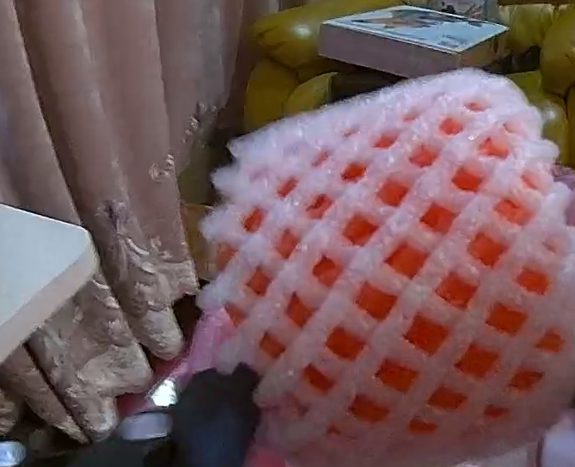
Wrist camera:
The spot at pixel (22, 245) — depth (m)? About 0.347 m
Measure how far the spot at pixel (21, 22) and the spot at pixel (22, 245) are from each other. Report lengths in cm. About 65.9 cm
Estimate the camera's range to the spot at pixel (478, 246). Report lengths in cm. About 8.5 cm
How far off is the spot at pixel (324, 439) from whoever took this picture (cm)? About 9.3 cm
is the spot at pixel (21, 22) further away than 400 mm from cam Yes
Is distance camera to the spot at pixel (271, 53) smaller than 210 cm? Yes
